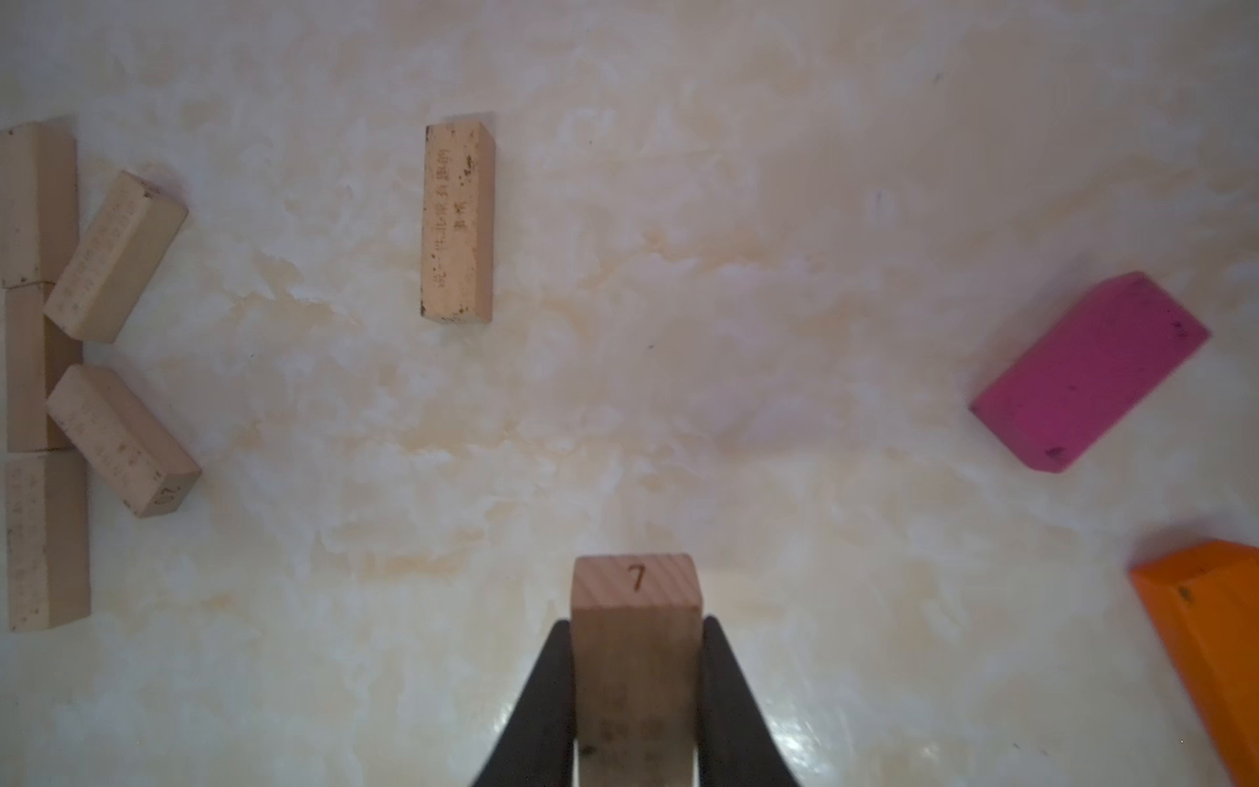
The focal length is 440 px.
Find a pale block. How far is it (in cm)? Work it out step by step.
Location: (456, 269)
Opposite edges: (456, 322), (459, 121)
Span in the image = sqrt((459 - 456)**2 + (322 - 121)**2) = 201 px
Real span ~ 7.8 cm
Depth = focal length * real span / span in the image = 440 * 7.8 / 201 = 17.1 cm
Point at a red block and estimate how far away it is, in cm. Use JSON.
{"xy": [1125, 334], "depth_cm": 14.1}
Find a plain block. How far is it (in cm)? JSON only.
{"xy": [102, 416], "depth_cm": 20.7}
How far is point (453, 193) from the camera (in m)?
0.182
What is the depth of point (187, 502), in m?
0.211
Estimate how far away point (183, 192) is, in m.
0.220
